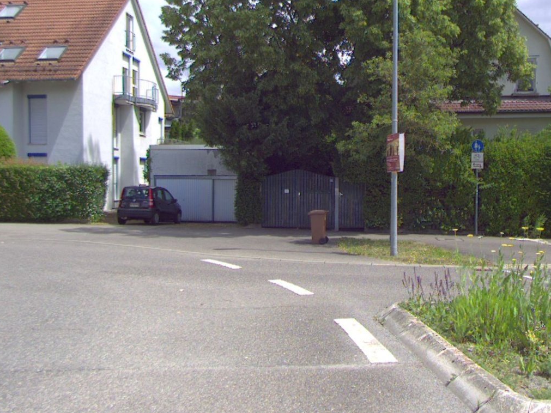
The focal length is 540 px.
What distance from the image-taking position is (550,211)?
17787 millimetres

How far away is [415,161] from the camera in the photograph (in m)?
18.3

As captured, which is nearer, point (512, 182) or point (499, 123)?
point (512, 182)

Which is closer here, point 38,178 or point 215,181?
point 38,178

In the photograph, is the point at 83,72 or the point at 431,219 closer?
the point at 431,219

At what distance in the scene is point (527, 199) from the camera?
703 inches

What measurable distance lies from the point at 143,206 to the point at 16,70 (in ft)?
34.1

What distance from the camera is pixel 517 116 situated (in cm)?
2337

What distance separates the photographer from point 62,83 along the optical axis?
2644 cm

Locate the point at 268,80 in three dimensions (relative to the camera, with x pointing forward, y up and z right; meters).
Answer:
(18.20, 4.11, -0.20)

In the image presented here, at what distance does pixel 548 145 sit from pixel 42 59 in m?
22.6

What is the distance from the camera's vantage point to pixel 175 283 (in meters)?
8.15

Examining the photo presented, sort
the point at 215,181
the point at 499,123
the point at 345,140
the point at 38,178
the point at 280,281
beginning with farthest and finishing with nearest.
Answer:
the point at 215,181 > the point at 38,178 > the point at 499,123 > the point at 345,140 > the point at 280,281

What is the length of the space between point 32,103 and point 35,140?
1755mm

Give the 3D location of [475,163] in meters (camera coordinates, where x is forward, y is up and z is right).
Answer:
(18.28, 1.46, 7.00)

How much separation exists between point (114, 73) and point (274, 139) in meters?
15.1

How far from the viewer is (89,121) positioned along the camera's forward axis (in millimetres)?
27152

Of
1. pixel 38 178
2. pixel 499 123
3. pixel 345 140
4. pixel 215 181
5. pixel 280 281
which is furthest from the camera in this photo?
pixel 215 181

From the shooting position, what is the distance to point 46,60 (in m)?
25.8

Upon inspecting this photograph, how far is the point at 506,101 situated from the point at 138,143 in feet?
64.6

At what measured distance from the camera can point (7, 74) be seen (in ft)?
83.7

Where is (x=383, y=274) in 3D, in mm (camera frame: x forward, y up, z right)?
(9159, -1133, 1862)

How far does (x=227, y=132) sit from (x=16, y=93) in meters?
13.7
